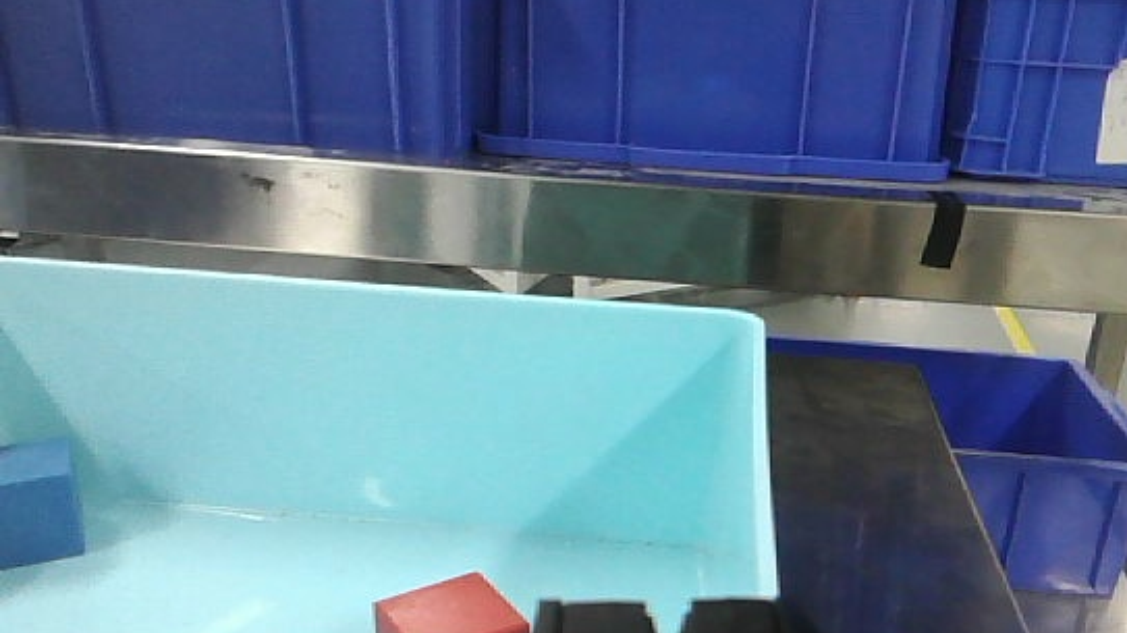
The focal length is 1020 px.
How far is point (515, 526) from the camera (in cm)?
41.6
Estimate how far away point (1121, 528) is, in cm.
112.1
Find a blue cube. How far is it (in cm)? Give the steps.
Location: (38, 494)
Edges: (42, 443), (42, 561)
Size in the image = 561 − 443 = 118 px
Actual size ≈ 4.5 cm
Distance = focal length × actual size ÷ size in the image = 1020 × 4.5 ÷ 118 = 38.9 cm
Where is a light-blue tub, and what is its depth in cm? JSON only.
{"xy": [301, 453], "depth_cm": 41.2}
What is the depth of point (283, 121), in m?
0.678
